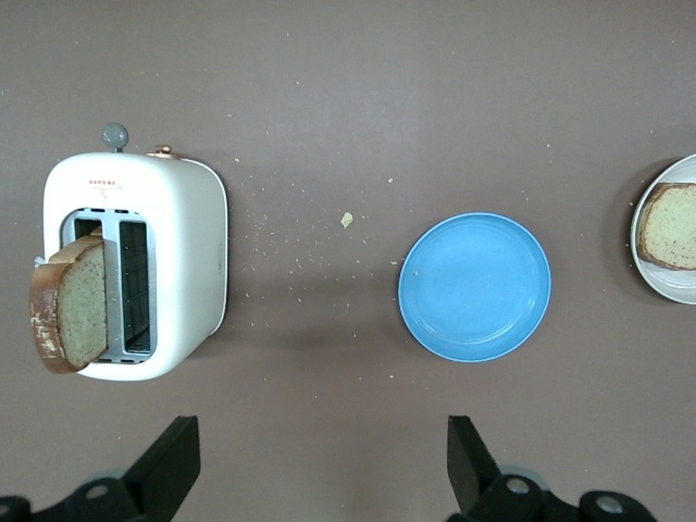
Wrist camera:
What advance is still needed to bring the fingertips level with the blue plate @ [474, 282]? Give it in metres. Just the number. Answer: 0.399
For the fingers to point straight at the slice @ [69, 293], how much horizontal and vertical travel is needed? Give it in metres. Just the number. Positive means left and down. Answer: +0.221, -0.024
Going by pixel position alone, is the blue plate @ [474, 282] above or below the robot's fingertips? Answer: above
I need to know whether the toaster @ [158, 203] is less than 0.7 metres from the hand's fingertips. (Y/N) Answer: Y
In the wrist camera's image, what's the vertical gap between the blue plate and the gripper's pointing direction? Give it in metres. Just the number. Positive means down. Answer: -0.005
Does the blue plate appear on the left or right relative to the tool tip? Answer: right
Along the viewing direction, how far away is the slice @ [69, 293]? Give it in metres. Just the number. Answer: 0.341
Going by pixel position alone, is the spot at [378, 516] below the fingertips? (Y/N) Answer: Y
